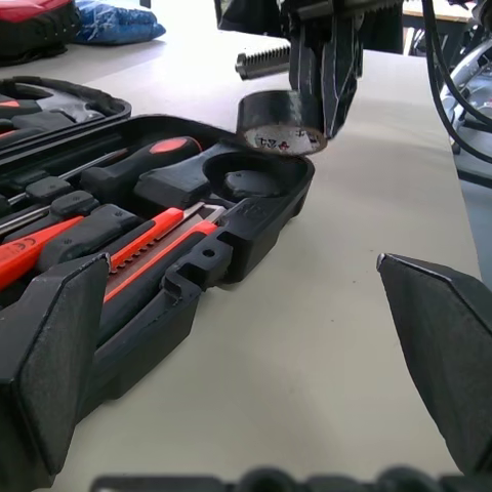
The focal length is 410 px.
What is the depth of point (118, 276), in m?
0.156
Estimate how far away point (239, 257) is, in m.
0.170
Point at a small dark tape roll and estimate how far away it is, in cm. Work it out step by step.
Location: (280, 122)
Edges: (237, 122), (316, 122)
Apparent size = 316 - 237 = 79 px
Physical size: about 4.1 cm
Distance from the camera = focal length * physical size / apparent size = 410 * 4.1 / 79 = 21.3 cm
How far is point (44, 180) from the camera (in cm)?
20.4
